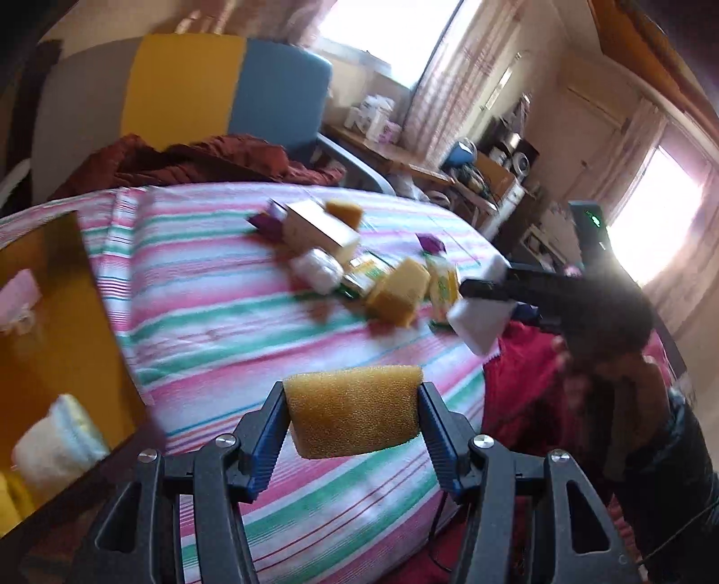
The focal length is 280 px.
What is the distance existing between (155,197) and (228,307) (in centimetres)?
25.9

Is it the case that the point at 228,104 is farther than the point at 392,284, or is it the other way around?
the point at 228,104

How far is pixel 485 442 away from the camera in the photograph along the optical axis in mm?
71

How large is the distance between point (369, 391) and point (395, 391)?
0.44 inches

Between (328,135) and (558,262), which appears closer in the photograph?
(328,135)

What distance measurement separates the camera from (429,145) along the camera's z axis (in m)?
1.357

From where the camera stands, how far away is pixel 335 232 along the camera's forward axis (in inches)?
12.78

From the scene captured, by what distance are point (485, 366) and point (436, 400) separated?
268 mm

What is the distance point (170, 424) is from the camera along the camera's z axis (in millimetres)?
154

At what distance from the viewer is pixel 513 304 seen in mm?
242

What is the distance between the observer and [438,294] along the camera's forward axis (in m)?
0.357

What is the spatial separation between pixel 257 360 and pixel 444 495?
0.658 feet

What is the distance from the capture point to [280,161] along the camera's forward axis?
554 mm

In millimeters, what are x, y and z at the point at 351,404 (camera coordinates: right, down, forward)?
(-1, 37, 107)

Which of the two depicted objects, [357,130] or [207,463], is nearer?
[207,463]

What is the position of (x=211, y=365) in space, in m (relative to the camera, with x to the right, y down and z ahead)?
(-0.114, 0.042, 0.199)

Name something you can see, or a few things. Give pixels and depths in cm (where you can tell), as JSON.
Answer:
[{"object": "orange open box", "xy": [50, 360]}, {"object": "yellow-brown rectangular foam sponge", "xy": [353, 411], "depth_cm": 10.7}]

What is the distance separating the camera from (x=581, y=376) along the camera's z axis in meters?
0.161
